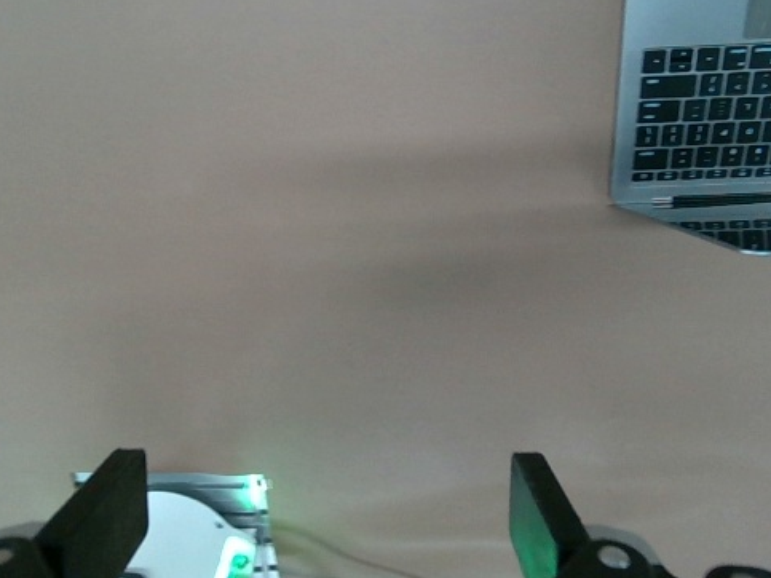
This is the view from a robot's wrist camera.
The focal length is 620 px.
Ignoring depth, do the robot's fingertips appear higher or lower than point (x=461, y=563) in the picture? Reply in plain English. The robot's fingertips are higher in the picture.
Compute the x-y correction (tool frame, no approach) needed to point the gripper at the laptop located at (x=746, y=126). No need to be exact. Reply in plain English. Move 0.29 meters to the right and 0.11 meters up.
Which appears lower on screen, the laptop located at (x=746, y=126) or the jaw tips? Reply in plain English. In the picture, the jaw tips appear lower than the laptop located at (x=746, y=126).
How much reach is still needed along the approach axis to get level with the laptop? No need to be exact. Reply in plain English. 0.31 meters in the pointing direction.
